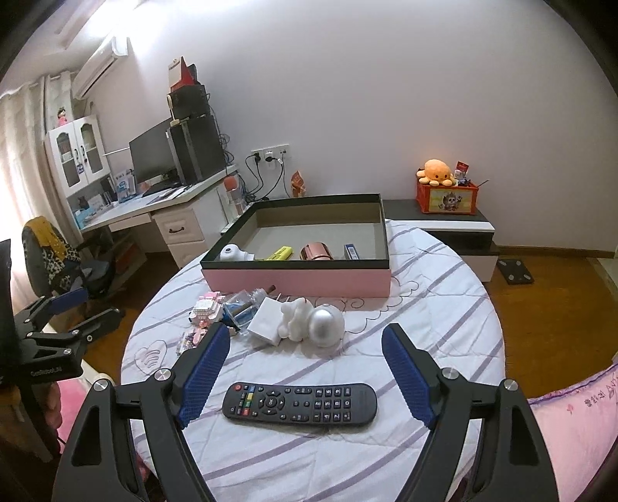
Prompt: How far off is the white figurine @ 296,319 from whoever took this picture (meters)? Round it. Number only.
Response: 0.25

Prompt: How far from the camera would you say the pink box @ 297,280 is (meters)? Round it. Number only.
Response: 0.32

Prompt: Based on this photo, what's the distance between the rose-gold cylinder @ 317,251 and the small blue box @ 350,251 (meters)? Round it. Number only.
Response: 0.06

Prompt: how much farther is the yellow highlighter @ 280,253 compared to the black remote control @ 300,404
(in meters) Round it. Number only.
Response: 0.21

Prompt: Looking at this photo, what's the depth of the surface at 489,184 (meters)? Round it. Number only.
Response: 1.09

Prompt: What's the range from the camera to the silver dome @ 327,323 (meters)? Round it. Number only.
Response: 0.25

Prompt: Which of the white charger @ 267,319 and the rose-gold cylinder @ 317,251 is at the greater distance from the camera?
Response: rose-gold cylinder

